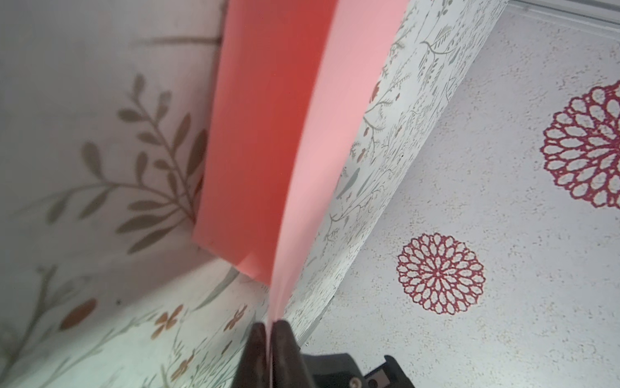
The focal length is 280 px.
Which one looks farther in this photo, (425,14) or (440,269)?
(440,269)

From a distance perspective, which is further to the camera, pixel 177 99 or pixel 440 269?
pixel 440 269

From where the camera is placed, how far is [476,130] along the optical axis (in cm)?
63.8

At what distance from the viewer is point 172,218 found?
69mm

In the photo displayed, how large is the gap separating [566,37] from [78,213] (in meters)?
0.783

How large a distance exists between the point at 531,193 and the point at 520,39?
0.939 ft

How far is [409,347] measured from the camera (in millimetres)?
732

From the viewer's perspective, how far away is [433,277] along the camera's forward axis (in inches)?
27.48

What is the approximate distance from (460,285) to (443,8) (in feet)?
2.047

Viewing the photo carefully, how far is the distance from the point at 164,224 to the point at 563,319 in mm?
782

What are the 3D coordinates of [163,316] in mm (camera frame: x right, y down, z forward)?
(-50, 39, 90)

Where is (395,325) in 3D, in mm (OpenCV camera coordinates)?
(203, 301, 740)

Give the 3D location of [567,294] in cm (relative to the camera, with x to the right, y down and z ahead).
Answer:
(48.0, 17.4, 61.0)

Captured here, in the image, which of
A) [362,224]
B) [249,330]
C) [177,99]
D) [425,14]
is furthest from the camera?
[362,224]

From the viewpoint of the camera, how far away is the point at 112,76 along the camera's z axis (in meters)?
0.039

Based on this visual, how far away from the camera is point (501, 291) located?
0.651m

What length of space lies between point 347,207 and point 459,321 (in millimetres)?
570

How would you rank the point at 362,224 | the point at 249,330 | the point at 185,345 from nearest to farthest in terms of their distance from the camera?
the point at 185,345 < the point at 249,330 < the point at 362,224

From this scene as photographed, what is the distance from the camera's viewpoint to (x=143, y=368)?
9.7 cm

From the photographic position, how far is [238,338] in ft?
0.608

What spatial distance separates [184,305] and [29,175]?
73mm

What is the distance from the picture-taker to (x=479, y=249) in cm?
65.9

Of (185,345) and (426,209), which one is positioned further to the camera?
(426,209)
